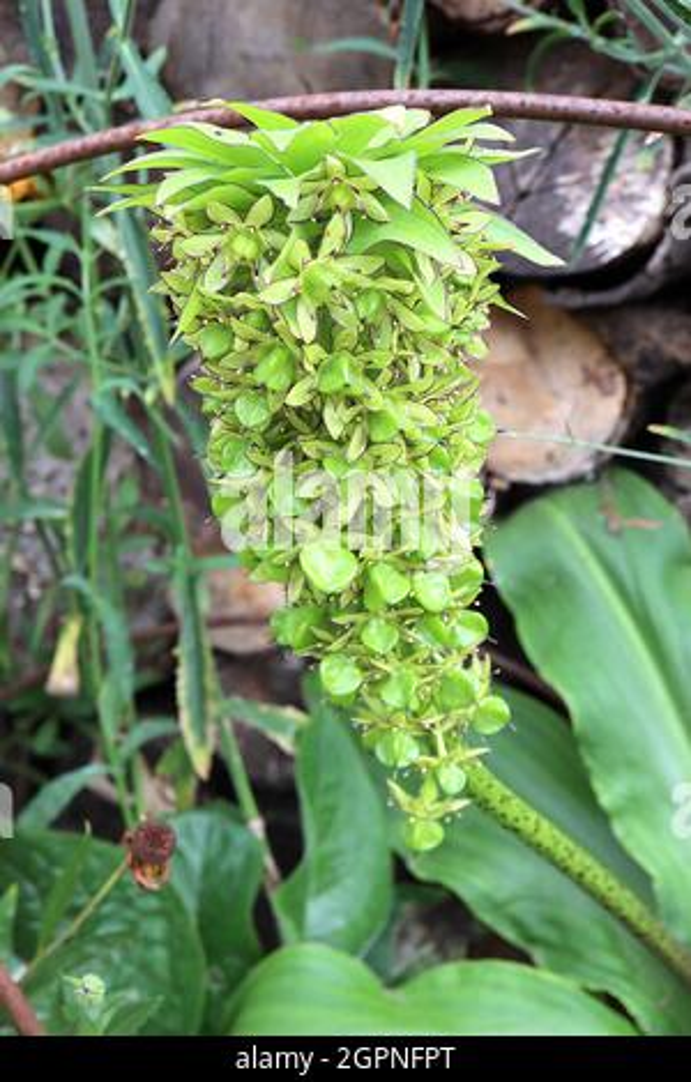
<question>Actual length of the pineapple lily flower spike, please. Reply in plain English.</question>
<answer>Around 7.8 inches long.</answer>
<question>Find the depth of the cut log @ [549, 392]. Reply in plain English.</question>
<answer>Maybe 36.7 inches.</answer>
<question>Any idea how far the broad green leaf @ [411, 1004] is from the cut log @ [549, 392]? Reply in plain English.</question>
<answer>I'd say 11.6 inches.</answer>
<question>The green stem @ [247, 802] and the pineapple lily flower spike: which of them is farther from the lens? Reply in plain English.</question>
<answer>The green stem lies farther out.</answer>
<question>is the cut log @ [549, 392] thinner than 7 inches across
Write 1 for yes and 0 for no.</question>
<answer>1</answer>
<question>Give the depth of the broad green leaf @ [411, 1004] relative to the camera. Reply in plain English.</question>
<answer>The camera is 30.7 inches from the broad green leaf @ [411, 1004].</answer>
